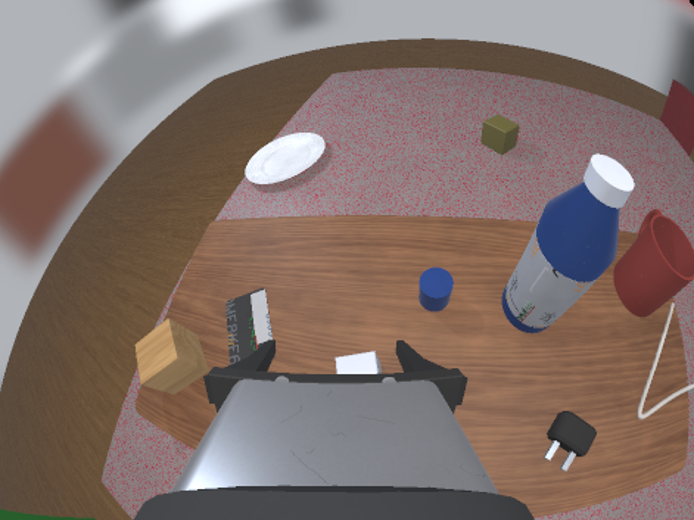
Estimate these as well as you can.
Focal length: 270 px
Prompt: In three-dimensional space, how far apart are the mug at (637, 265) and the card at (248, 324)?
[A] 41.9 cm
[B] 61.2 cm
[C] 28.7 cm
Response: [A]

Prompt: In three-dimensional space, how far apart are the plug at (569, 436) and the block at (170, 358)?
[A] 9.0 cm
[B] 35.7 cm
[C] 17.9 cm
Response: [B]

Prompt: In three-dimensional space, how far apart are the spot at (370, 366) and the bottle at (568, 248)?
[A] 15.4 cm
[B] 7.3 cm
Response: [A]

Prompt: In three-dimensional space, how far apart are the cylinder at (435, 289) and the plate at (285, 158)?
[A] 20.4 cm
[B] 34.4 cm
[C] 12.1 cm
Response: [B]

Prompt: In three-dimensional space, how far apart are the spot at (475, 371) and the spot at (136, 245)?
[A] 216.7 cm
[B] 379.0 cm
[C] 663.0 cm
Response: [A]

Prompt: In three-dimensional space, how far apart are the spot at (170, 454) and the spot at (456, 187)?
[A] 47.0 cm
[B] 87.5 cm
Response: [A]

